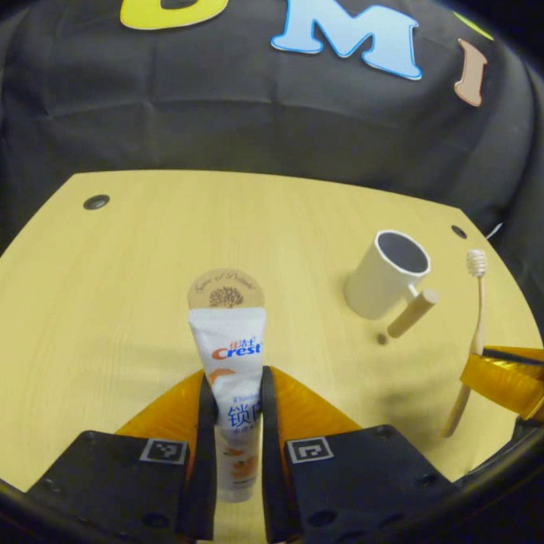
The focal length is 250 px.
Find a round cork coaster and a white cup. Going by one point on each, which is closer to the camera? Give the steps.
Round cork coaster: pixel (226, 290), depth: about 30.8 cm
White cup: pixel (394, 265), depth: about 22.8 cm
Comparison: 22.8 < 30.8
Closer to the camera: white cup
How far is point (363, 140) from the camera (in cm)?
60.5
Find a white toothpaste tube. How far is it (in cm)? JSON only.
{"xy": [226, 328], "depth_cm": 10.9}
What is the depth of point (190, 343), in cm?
25.7
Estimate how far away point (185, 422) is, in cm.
8.4
